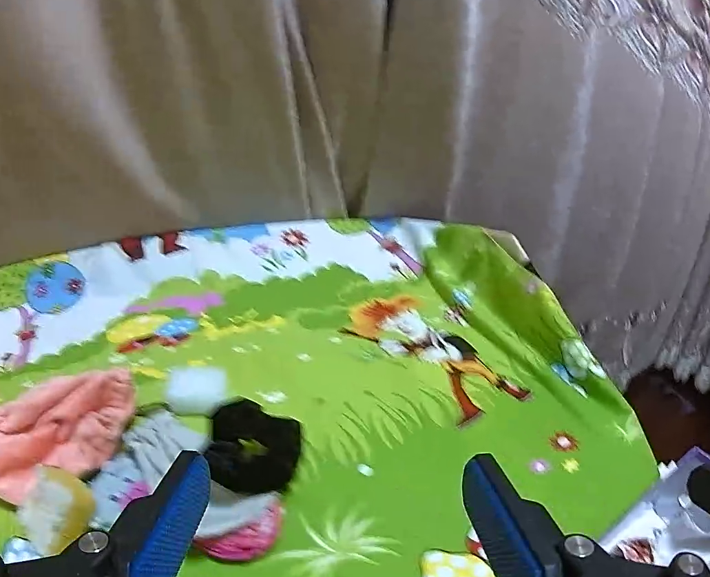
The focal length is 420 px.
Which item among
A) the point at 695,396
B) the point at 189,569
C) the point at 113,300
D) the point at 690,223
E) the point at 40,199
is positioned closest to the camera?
the point at 189,569

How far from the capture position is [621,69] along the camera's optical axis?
634 millimetres

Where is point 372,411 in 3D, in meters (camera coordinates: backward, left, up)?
(-0.403, -0.018, -0.120)

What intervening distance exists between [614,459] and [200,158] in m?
0.641

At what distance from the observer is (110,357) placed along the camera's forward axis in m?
0.442

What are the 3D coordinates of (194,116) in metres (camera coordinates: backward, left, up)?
(-0.516, 0.212, 0.240)

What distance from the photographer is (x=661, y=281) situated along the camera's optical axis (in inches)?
38.53

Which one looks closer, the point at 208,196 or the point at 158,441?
the point at 158,441

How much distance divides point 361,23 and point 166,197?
0.381 meters

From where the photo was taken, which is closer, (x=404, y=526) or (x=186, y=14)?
(x=404, y=526)

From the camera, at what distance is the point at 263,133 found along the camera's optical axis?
57.9 cm

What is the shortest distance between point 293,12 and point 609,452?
669mm

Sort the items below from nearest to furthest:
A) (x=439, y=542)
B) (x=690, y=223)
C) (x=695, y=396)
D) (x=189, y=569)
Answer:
1. (x=189, y=569)
2. (x=439, y=542)
3. (x=690, y=223)
4. (x=695, y=396)

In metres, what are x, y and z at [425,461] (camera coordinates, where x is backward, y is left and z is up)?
(-0.349, -0.064, -0.151)

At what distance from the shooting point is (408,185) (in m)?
0.731

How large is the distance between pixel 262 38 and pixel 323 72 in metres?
0.114

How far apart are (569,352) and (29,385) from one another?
647 millimetres

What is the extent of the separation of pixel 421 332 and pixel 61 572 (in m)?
0.508

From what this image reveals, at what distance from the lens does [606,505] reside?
11.98 inches

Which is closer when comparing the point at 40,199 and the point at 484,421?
the point at 484,421

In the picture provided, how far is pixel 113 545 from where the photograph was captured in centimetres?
6.2

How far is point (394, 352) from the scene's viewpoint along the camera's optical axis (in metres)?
0.499

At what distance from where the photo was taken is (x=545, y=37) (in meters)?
0.573
